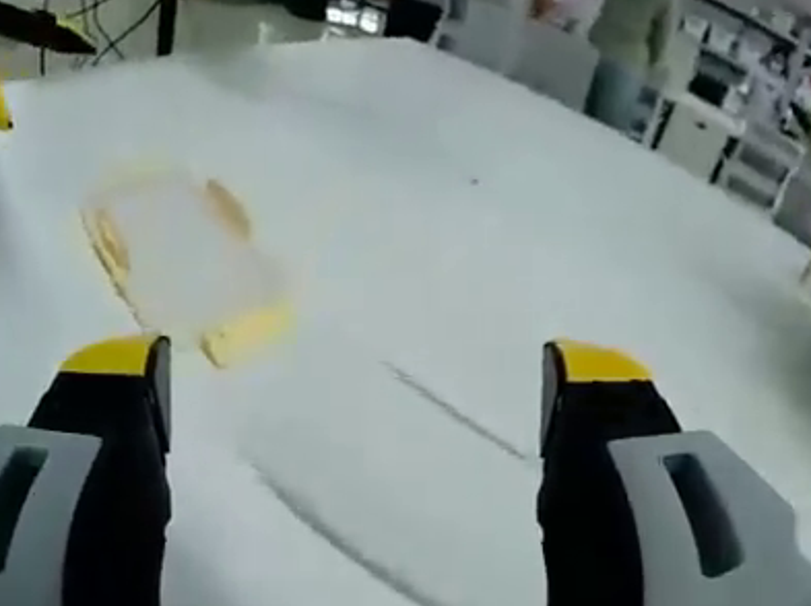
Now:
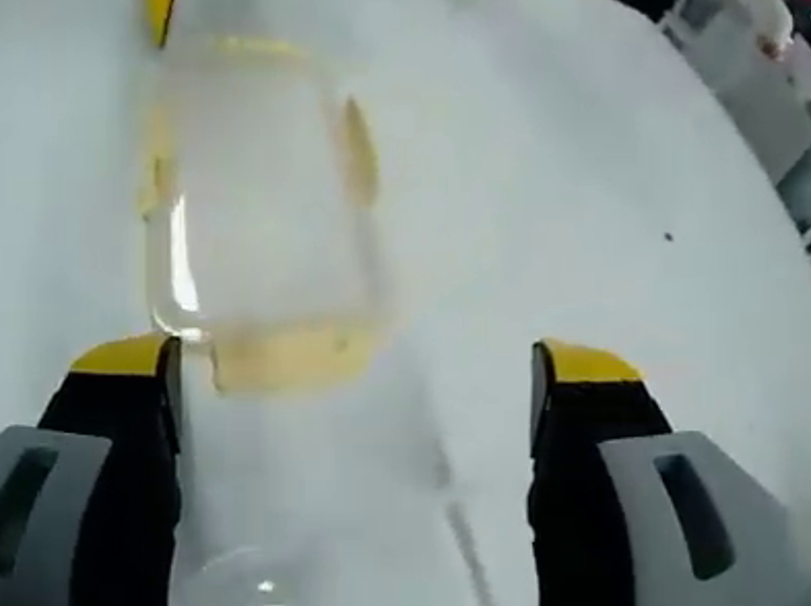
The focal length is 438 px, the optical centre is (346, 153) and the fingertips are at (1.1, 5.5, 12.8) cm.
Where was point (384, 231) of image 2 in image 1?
[269, 249]
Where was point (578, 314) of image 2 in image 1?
[436, 261]
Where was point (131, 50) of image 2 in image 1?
[37, 203]
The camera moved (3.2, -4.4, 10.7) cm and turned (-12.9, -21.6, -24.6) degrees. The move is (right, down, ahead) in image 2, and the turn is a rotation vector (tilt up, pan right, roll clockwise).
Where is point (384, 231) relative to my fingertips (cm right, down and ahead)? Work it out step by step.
Match in image 1: (269, 249)
Lens distortion: small
Corrected for the turn = (269, 249) rotated by (12.9, 21.6, 24.6) degrees = (420, 146)
Shift in y = 146 - 231 = -85 px
Pixels from centre = 146 - 153 = -7 px
Depth = (focal length × move down - pixels from centre × move ahead) / shift = (438 × (-4.4) - (-7) × 10.7) / (-85) = (-1927.2 - (-74.9)) / (-85) = -1852.3 / (-85) = 21.8 cm
Right of the camera = (x - centre x) × depth / focal length = (384 - 346) × 21.8 / 438 = 1.9 cm
Down from the camera = (y - centre y) × depth / focal length = (231 - 153) × 21.8 / 438 = 3.9 cm
From the fingertips = (right, down, depth) - fingertips = (1.9, 3.9, 21.8) - (1.1, 5.5, 12.8) = (0.8, -1.6, 9.0) cm
Between the fingers? no
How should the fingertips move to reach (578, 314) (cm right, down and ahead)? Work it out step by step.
Match in image 1: (436, 261)
Lens distortion: too large to triangulate
Depth ≈ 22.5 cm
Right of the camera ≈ 14.0 cm
Down from the camera ≈ 9.8 cm
From the fingertips = (right, down, depth) - fingertips = (14.0, 9.8, 22.5) - (1.1, 5.5, 12.8) = (12.9, 4.3, 9.7) cm
Between the fingers? no
